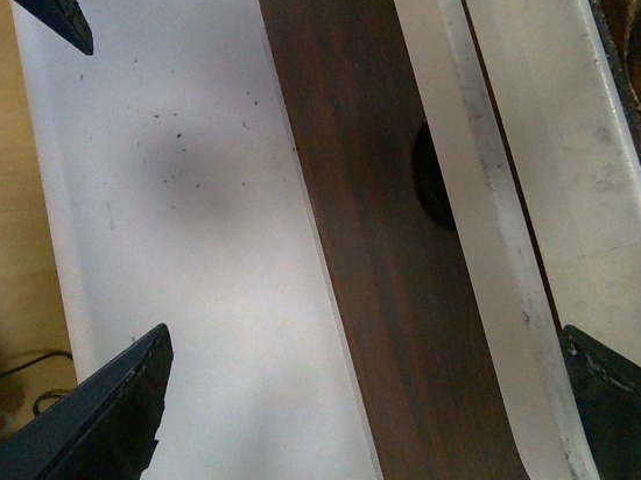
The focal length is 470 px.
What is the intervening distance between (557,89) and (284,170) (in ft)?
0.563

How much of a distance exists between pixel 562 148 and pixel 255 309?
0.556ft

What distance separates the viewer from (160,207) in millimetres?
231

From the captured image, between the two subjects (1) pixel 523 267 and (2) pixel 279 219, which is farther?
(2) pixel 279 219

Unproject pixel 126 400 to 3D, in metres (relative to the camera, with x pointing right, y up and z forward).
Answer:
(-0.033, -0.028, 0.079)

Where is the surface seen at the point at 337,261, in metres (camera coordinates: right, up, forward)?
(0.009, -0.011, 0.242)

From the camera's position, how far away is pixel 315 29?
0.212 m

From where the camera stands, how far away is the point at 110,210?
22.2 cm

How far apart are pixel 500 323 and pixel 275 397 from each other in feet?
0.538

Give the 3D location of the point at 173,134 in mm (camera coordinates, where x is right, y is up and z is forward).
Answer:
(-77, 55, 241)

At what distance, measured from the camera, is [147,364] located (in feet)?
0.283

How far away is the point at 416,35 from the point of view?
102 mm

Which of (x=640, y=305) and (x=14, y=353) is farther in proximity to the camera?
(x=14, y=353)

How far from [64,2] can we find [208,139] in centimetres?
14.4

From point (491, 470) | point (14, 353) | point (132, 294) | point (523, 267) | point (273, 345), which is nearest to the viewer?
point (523, 267)

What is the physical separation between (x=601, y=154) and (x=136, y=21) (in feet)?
0.776

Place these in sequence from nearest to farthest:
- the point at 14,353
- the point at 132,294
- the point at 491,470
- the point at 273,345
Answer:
1. the point at 491,470
2. the point at 132,294
3. the point at 273,345
4. the point at 14,353

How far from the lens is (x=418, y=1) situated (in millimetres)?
100

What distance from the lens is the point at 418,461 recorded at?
205mm

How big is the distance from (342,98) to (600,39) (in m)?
0.116

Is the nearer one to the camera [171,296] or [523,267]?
[523,267]

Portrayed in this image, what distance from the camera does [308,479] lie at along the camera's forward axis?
0.234m

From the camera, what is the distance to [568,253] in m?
0.111
